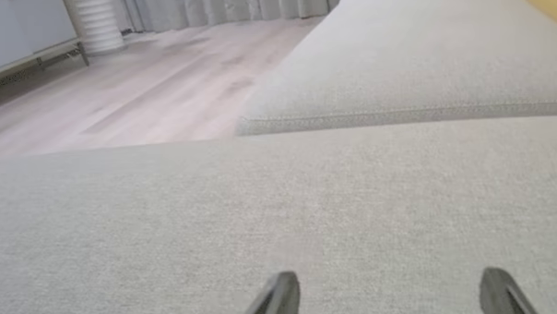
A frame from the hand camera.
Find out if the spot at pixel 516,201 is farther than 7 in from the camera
Yep
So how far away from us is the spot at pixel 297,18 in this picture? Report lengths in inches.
148.3 in
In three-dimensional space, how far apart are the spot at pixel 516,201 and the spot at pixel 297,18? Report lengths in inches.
144.6 in
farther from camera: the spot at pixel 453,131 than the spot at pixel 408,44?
Nope
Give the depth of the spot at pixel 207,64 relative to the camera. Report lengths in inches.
107.9 in
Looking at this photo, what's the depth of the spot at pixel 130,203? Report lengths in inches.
13.6 in
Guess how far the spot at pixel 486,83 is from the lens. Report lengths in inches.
22.4 in
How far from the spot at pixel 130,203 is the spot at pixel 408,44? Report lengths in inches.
21.1 in
